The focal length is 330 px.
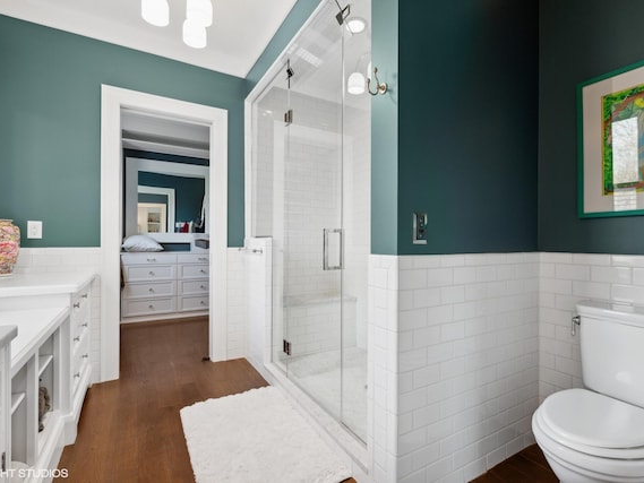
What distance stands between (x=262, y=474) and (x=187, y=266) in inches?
141

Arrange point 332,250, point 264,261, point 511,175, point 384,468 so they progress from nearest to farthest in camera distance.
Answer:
point 384,468, point 511,175, point 332,250, point 264,261

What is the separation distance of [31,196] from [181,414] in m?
1.88

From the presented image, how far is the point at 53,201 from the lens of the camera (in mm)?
2524

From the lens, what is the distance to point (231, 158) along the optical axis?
122 inches

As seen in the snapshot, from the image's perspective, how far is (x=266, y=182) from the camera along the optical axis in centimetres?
290

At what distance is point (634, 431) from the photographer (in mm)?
1080

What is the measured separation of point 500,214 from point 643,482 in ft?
3.72

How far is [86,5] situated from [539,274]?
11.7 feet

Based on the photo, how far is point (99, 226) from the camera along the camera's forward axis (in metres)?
2.64

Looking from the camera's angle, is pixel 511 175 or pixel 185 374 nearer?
pixel 511 175

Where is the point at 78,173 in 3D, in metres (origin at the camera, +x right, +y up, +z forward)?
(-1.83, 0.51, 2.59)

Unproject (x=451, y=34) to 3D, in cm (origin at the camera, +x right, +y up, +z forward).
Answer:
(59, 95, 149)

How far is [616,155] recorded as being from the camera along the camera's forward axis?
4.96 feet

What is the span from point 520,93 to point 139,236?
4.55 metres

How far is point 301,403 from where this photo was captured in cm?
212

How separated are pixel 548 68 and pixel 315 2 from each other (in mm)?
1441

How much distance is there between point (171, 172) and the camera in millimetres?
4884

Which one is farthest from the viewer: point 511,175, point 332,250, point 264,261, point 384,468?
point 264,261

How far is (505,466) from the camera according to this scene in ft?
5.26

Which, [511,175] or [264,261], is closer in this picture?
[511,175]

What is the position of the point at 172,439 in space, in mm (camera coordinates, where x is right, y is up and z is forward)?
(-820, -1094, 1864)

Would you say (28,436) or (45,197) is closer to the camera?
(28,436)
